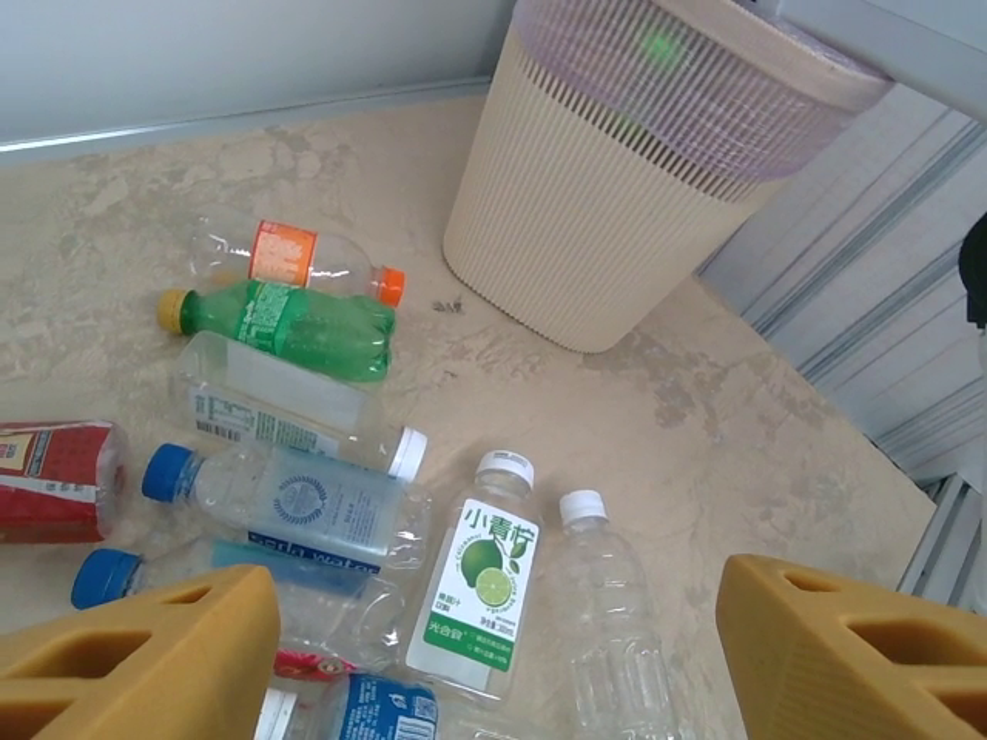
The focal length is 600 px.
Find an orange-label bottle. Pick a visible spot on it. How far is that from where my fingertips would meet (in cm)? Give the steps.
Where the fingertips would meet: at (492, 585), depth ≈ 9.4 cm
Orange-label bottle: at (299, 253), depth ≈ 43.8 cm
Ahead = object depth - fingertip depth = 43.8 - 9.4 = 34.4 cm
Right of the fingertips ≈ -13.7 cm
Down from the fingertips ≈ -11.6 cm
Distance = sqrt(ahead^2 + right^2 + down^2) = sqrt(34.4^2 + (-13.7)^2 + (-11.6)^2) = 38.8 cm
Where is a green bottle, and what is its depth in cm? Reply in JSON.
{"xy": [292, 319], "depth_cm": 40.4}
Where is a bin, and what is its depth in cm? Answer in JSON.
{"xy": [619, 201], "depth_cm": 41.5}
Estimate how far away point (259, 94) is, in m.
0.68
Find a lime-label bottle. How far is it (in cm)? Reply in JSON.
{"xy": [486, 563], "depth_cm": 36.7}
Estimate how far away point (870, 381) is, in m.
0.68
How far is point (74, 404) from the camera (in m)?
0.38
